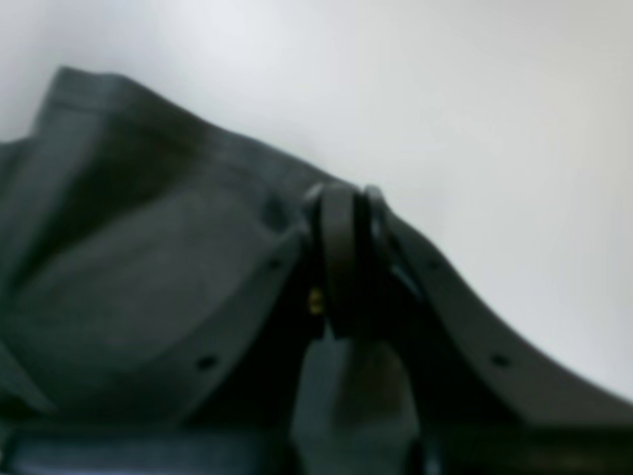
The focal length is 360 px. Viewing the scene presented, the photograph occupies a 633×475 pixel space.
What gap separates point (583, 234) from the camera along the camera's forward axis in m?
0.135

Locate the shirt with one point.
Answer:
[132, 264]

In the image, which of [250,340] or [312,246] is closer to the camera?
[250,340]

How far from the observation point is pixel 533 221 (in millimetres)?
138

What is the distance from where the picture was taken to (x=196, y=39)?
0.156 meters

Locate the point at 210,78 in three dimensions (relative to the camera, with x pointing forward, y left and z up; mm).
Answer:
(155, 43, 66)

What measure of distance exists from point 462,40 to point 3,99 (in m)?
0.196

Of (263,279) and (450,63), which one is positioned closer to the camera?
(263,279)

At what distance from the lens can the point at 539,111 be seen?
135 millimetres

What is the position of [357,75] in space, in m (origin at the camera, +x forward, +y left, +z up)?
(0.146, -0.017, 0.066)

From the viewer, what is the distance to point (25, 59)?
169 mm

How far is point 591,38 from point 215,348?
17.2 centimetres

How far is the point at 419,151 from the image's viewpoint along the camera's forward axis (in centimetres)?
14.3

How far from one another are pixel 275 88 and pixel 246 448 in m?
0.141

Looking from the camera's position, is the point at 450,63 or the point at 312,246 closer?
the point at 312,246

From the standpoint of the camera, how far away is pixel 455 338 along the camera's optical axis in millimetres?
61

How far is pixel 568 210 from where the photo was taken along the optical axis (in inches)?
5.34

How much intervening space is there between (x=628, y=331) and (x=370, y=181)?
0.124 metres
